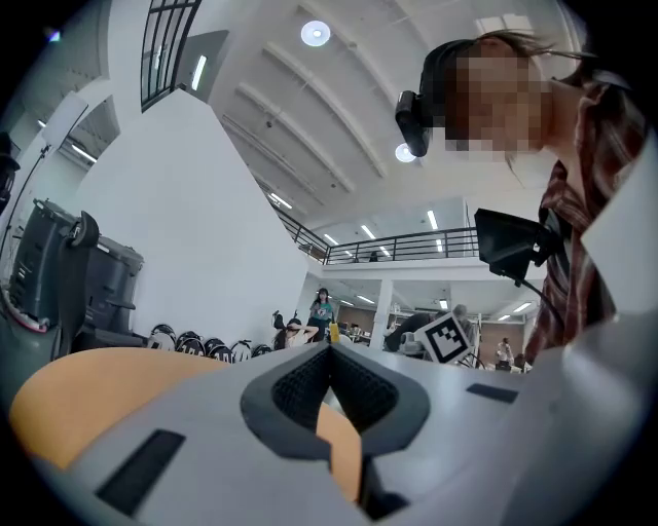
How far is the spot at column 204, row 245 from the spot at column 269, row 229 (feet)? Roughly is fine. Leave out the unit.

4

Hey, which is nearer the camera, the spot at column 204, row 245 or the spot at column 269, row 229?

spot at column 204, row 245

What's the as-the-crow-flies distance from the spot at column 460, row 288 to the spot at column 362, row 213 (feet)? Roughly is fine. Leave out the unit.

15

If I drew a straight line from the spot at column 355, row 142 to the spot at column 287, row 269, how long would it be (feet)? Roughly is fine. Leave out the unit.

16

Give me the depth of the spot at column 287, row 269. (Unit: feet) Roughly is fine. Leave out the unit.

10

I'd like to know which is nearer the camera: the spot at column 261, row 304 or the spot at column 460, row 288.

spot at column 261, row 304

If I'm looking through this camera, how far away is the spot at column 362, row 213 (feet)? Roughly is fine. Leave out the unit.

20

